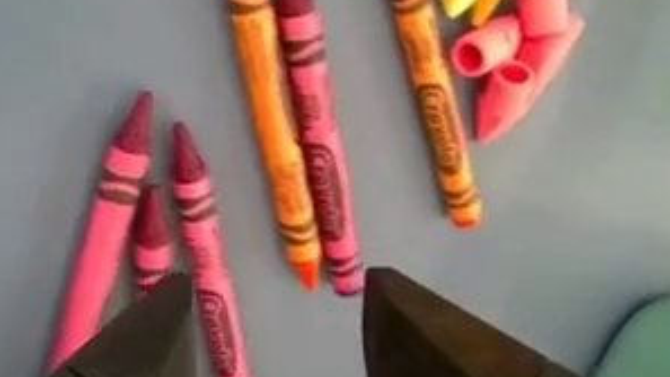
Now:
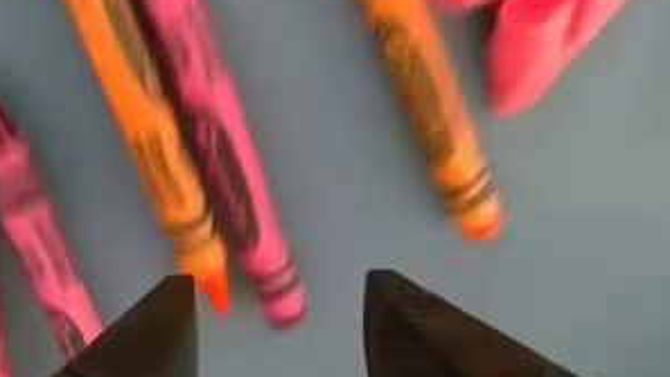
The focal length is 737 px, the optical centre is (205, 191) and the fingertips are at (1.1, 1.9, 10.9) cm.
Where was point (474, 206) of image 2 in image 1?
[466, 207]
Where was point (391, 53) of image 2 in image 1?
[428, 107]
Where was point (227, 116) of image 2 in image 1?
[336, 151]
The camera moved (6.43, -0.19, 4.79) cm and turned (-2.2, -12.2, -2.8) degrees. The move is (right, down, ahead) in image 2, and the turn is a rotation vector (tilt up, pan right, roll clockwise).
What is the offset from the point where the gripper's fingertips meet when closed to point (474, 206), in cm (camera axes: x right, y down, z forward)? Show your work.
Same point in image 1: (466, 207)
Lens distortion: small
With the camera's turn undone = (466, 207) rotated by (2.2, 12.2, 2.8) degrees = (659, 197)
Shift in x = 659 - 474 = 185 px
Pixels from centre = 659 - 205 = 454 px
Depth = (focal length * move right - pixels from centre * move ahead) / shift = (737 * 6.43 - 454 * 4.79) / 185 = (4738.91 - 2174.66) / 185 = 2564.25 / 185 = 13.9 cm
Right of the camera = (x - centre x) * depth / focal length = (474 - 205) * 13.9 / 737 = 5.1 cm
Down from the camera = (y - centre y) * depth / focal length = (206 - 191) * 13.9 / 737 = 0.3 cm
From the fingertips = (right, down, depth) - fingertips = (5.1, 0.3, 13.9) - (1.1, 1.9, 10.9) = (4.0, -1.6, 3.0) cm
Between the fingers? no
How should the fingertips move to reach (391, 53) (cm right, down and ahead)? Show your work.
Same point in image 1: (428, 107)
Lens distortion: small
With the camera's turn undone = (428, 107) rotated by (2.2, 12.2, 2.8) degrees = (621, 85)
Shift in x = 621 - 391 = 230 px
Pixels from centre = 621 - 205 = 416 px
Depth = (focal length * move right - pixels from centre * move ahead) / shift = (737 * 6.43 - 416 * 4.79) / 230 = (4738.91 - 1992.64) / 230 = 2746.27 / 230 = 11.9 cm
Right of the camera = (x - centre x) * depth / focal length = (391 - 205) * 11.9 / 737 = 3.0 cm
Down from the camera = (y - centre y) * depth / focal length = (53 - 191) * 11.9 / 737 = -2.2 cm
From the fingertips = (right, down, depth) - fingertips = (3.0, -2.2, 11.9) - (1.1, 1.9, 10.9) = (1.9, -4.1, 1.0) cm
Between the fingers? no
